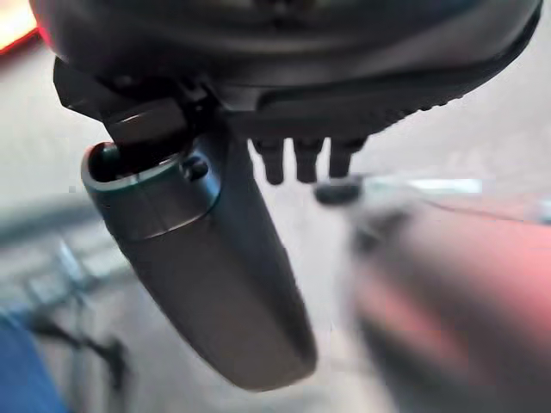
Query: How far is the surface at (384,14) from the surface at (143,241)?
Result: Just about 70mm.
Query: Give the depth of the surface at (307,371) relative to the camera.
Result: Its depth is about 105mm.
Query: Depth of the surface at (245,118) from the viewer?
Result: The camera is 68mm from the surface at (245,118).
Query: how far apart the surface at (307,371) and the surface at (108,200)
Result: It comes to 95mm.
